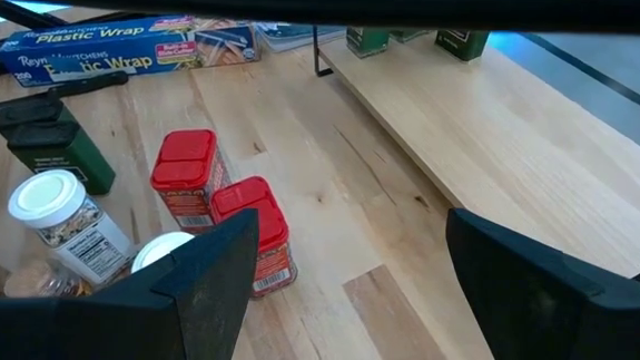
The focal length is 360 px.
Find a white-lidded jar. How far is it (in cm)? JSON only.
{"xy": [52, 205], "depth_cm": 24.8}
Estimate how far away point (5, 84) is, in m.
0.524
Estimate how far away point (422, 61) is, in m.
0.451
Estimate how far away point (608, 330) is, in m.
0.053
